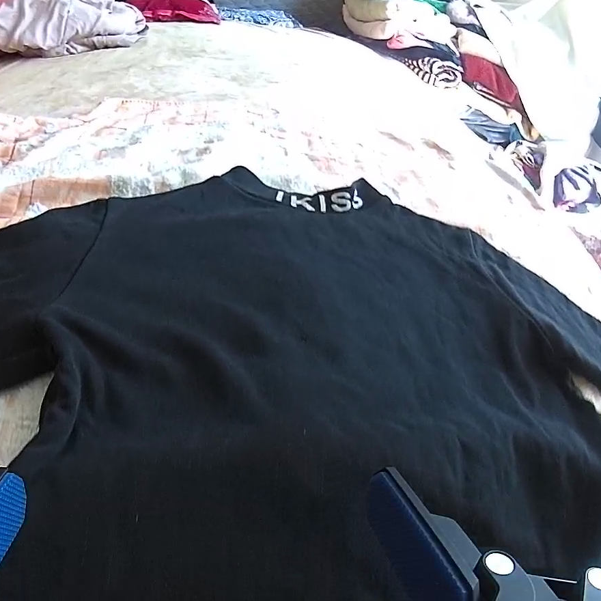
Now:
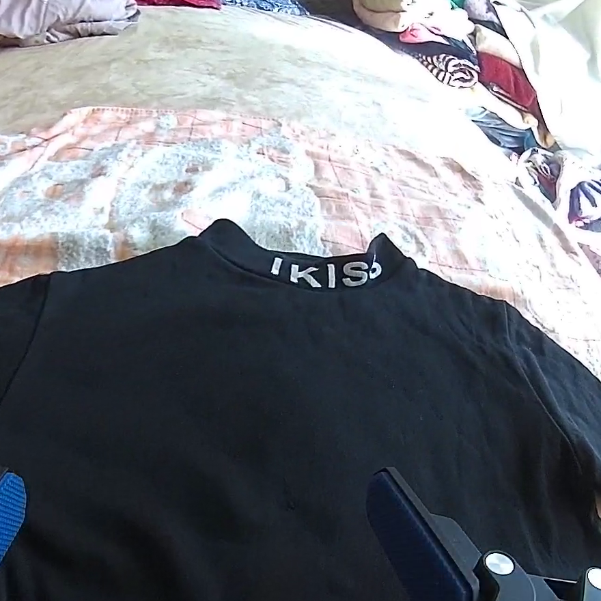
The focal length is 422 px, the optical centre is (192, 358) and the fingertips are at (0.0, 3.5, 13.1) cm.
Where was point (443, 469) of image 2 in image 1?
[427, 336]
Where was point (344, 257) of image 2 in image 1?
[331, 190]
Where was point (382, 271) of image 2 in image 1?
[362, 203]
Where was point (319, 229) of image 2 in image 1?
[312, 180]
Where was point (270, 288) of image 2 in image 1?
[276, 209]
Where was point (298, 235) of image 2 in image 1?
[295, 182]
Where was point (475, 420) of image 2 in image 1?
[450, 304]
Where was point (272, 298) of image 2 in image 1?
[278, 214]
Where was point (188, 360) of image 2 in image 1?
[218, 248]
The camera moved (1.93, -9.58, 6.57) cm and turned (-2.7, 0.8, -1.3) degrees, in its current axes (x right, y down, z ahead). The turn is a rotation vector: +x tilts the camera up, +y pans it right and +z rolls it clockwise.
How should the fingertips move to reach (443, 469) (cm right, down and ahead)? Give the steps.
In image 1: (427, 336)
Lens distortion: too large to triangulate
Estimated depth ≈ 21.2 cm
Right of the camera ≈ 14.9 cm
Down from the camera ≈ 6.6 cm
From the fingertips = (right, down, depth) - fingertips = (14.9, 6.6, 21.2) - (0.0, 3.5, 13.1) = (14.9, 3.1, 8.1) cm
If I closed now, would that point be between the fingertips? no
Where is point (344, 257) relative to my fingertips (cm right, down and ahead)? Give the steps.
In image 1: (331, 190)
Lens distortion: too large to triangulate
Estimated depth ≈ 27.9 cm
Right of the camera ≈ 10.8 cm
Down from the camera ≈ -7.2 cm
From the fingertips = (right, down, depth) - fingertips = (10.8, -7.2, 27.9) - (0.0, 3.5, 13.1) = (10.8, -10.7, 14.8) cm
If I closed now, would that point be between the fingertips? no
